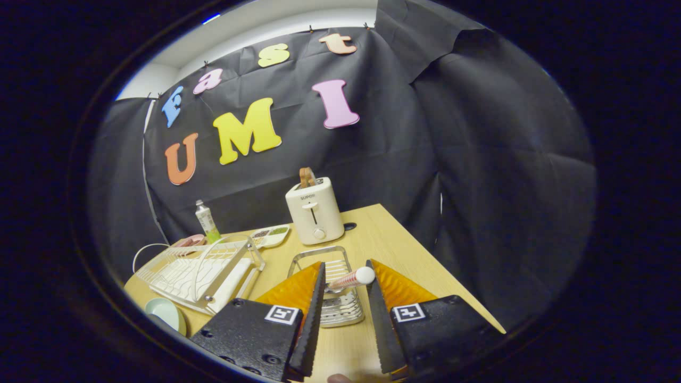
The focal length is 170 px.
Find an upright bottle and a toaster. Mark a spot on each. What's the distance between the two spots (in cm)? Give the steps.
Upright bottle: pixel (207, 222), depth ~ 46.0 cm
Toaster: pixel (315, 211), depth ~ 41.1 cm
Offset in the image plane ~ 43.1 cm
Depth offset = 46.0 - 41.1 = 4.9 cm
Total distance = sqrt(offset in the image plane**2 + depth offset**2) = sqrt(43.1**2 + 4.9**2) = 43.4 cm
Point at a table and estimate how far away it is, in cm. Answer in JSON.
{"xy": [383, 234], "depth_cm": 40.6}
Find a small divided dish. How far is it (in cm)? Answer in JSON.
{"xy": [271, 235], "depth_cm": 54.3}
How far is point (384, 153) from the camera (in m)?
0.754
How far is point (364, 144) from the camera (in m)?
0.741
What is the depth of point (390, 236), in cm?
38.8
